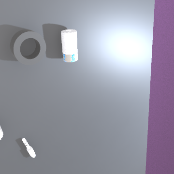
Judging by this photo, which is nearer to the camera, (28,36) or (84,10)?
(28,36)

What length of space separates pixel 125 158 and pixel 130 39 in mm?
389

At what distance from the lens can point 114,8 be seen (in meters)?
0.36

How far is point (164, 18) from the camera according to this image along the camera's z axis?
1.85 m

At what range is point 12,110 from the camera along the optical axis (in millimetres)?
325

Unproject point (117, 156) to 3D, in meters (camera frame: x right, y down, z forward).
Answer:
(0.089, 0.210, 0.593)

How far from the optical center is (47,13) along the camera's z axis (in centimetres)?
29.4

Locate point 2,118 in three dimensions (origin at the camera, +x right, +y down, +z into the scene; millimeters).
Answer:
(-146, 55, 320)

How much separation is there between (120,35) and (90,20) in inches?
3.31

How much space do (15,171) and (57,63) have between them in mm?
240

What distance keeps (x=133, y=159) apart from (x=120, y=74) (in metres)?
0.35

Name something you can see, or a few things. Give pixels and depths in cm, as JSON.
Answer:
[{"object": "battery", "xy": [69, 45], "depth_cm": 31.3}, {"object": "plug", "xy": [29, 148], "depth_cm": 37.0}]

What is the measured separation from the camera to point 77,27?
33.6cm

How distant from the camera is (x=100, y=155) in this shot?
54.0 cm

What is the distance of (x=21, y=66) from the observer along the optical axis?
0.993 ft

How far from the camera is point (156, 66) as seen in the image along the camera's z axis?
6.837 feet
